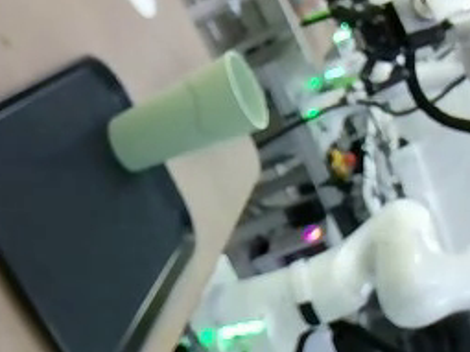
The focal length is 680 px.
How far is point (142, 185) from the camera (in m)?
0.762
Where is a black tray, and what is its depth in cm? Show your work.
Pixel: (91, 240)
Edges: (16, 94), (144, 336)
Span in the image = √((144 − 16)² + (336 − 94)²) = 274 px
Actual span ≈ 26.0 cm
Depth = focal length × actual span ÷ span in the image = 680 × 26.0 ÷ 274 = 64.5 cm
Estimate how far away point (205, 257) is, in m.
0.849
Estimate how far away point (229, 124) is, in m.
0.691
